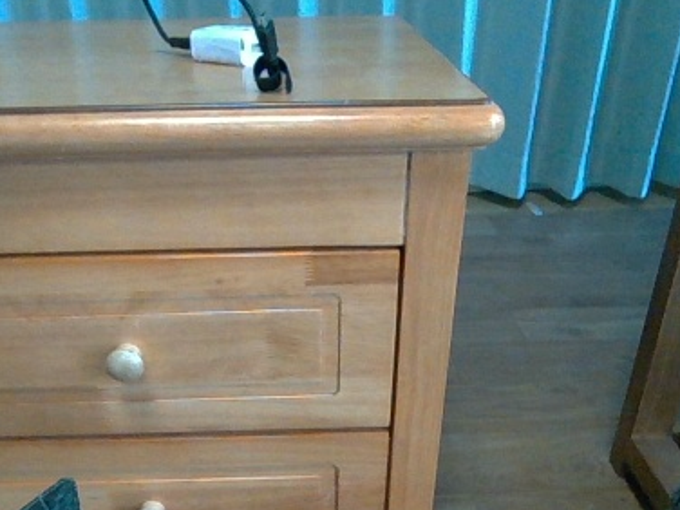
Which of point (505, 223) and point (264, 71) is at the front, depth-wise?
point (264, 71)
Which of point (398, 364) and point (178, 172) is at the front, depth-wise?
point (178, 172)
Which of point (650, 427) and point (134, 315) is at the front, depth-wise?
point (134, 315)
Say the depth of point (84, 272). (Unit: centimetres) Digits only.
45.7
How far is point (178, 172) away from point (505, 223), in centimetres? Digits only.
119.1
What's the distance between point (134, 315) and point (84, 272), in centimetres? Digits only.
4.3
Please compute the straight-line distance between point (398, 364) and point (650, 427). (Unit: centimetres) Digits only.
46.4
